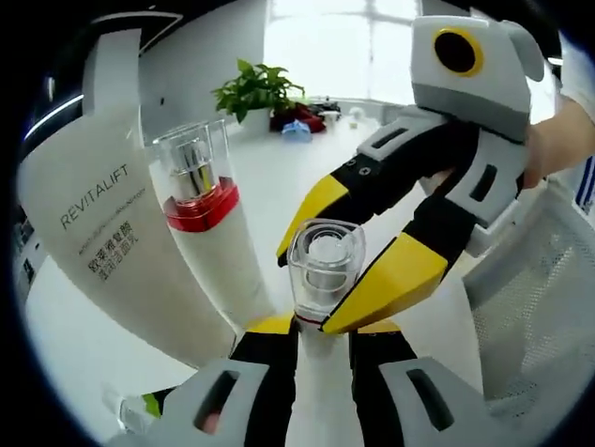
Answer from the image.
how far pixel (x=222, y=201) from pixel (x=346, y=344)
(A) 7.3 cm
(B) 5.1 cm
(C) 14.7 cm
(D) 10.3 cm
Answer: C
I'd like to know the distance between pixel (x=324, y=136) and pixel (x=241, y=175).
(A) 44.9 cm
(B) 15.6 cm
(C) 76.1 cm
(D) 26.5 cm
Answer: A
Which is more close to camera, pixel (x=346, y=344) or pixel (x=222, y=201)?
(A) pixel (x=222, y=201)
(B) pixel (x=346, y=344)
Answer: A
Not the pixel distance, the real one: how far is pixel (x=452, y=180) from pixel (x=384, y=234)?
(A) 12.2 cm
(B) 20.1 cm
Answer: B
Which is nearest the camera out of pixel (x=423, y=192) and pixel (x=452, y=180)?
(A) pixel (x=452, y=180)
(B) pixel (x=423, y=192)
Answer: A
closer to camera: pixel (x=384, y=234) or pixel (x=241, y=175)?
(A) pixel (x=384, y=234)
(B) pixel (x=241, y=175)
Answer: A
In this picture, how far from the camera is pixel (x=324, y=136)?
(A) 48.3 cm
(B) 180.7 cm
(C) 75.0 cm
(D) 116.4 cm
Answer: C
